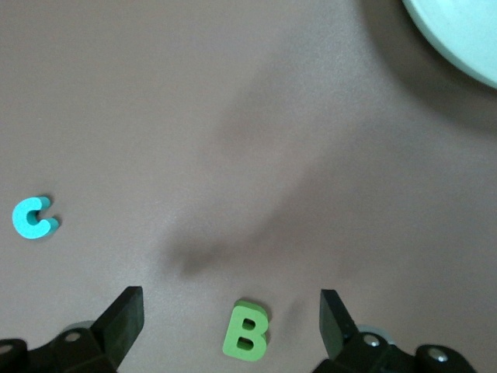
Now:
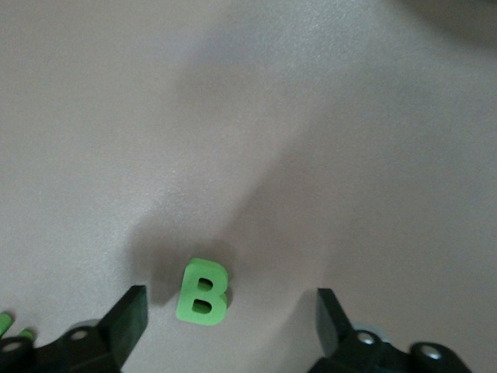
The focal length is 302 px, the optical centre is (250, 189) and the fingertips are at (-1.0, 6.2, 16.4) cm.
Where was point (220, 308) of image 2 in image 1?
[261, 346]
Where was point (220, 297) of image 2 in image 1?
[261, 336]
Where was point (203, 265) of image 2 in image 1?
[247, 307]
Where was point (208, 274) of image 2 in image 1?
[252, 315]
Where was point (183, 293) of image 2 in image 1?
[229, 331]
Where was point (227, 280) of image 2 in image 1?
[267, 321]
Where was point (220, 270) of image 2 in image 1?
[261, 313]
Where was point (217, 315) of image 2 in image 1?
[258, 352]
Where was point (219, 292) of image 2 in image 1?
[260, 332]
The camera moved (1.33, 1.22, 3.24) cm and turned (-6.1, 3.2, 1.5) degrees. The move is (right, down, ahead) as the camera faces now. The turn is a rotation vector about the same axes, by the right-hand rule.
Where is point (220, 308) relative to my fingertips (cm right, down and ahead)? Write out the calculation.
Match in image 1: (261, 346)
Lens distortion: small
Corrected for the turn = (261, 346) rotated by (6.1, -3.2, -1.5) degrees = (247, 307)
Shift in x = 247 − 220 = 27 px
Pixels from centre = 247 − 250 = -3 px
Depth = (focal length × move right − pixels from centre × move ahead) / shift = (302 × 1.33 − (-3) × 3.24) / 27 = (401.66 − (-9.72)) / 27 = 411.38 / 27 = 15.2 cm
Right of the camera = (x − centre x) × depth / focal length = (220 − 250) × 15.2 / 302 = -1.5 cm
Down from the camera = (y − centre y) × depth / focal length = (308 − 189) × 15.2 / 302 = 6.0 cm
From the fingertips = (right, down, depth) − fingertips = (-1.5, 6.0, 15.2) − (-1.0, 6.2, 16.4) = (-0.5, -0.2, -1.2) cm
Between the fingers? yes
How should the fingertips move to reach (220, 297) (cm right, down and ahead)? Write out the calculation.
Match in image 1: (261, 336)
Lens distortion: small
Corrected for the turn = (261, 336) rotated by (6.1, -3.2, -1.5) degrees = (247, 298)
Shift in x = 247 − 220 = 27 px
Pixels from centre = 247 − 250 = -3 px
Depth = (focal length × move right − pixels from centre × move ahead) / shift = (302 × 1.33 − (-3) × 3.24) / 27 = (401.66 − (-9.72)) / 27 = 411.38 / 27 = 15.2 cm
Right of the camera = (x − centre x) × depth / focal length = (220 − 250) × 15.2 / 302 = -1.5 cm
Down from the camera = (y − centre y) × depth / focal length = (297 − 189) × 15.2 / 302 = 5.4 cm
From the fingertips = (right, down, depth) − fingertips = (-1.5, 5.4, 15.2) − (-1.0, 6.2, 16.4) = (-0.5, -0.8, -1.2) cm
Between the fingers? yes
